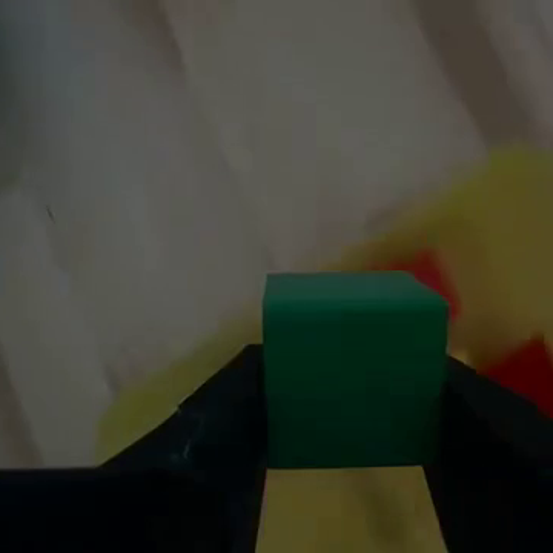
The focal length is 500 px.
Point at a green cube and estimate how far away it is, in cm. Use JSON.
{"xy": [355, 323], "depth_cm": 8.0}
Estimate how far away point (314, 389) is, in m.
0.083
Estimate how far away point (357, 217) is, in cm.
23.2
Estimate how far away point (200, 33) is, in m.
0.238
